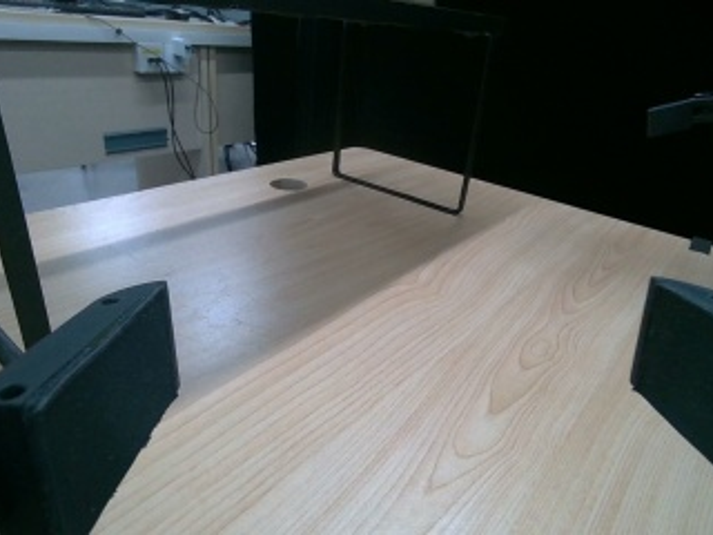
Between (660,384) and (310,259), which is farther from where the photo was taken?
(310,259)

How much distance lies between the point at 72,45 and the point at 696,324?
179.3 cm

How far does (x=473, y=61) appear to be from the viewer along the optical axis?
1.248 meters

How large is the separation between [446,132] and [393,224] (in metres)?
0.771

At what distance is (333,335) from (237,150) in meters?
1.766

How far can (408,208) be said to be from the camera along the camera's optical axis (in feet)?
2.384

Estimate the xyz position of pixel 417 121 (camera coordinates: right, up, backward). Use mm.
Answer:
(176, 419, -1394)

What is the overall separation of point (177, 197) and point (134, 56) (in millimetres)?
1181

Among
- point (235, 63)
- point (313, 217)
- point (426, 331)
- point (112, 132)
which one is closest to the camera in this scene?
point (426, 331)

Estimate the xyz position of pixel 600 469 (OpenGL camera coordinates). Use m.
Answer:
(0.151, -0.125, -0.300)

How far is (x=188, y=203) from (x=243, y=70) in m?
1.420

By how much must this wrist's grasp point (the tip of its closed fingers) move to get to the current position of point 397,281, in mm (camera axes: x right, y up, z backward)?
(34, -7, -394)

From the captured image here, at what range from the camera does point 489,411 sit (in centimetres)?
33.9

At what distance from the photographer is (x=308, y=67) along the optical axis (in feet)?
5.176

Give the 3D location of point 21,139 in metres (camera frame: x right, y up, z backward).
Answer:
(-1.029, 0.394, -1.470)

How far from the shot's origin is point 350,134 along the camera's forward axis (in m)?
1.575

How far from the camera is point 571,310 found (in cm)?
48.2

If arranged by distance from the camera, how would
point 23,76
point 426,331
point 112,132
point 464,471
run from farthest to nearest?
point 112,132 → point 23,76 → point 426,331 → point 464,471

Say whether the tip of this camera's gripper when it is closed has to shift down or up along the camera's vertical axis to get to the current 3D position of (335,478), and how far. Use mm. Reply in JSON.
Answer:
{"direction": "down", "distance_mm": 113}

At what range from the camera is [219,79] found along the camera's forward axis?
1.838 m

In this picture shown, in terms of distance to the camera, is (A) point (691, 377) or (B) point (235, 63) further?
(B) point (235, 63)

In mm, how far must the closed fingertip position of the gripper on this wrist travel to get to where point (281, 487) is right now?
200

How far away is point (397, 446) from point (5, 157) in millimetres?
267

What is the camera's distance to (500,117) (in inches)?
48.41

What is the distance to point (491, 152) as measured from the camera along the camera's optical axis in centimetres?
126.8

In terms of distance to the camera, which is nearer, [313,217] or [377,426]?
[377,426]

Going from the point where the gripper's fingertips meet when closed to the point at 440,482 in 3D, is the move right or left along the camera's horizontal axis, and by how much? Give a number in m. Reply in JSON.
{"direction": "right", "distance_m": 0.040}
